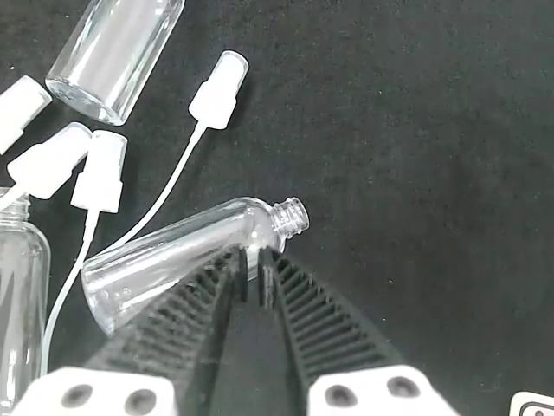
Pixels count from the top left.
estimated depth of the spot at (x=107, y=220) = 21.2cm.
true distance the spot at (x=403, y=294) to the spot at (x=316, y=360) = 15.4cm.
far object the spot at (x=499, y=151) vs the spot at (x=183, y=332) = The spot at (x=499, y=151).
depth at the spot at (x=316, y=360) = 8.6cm.
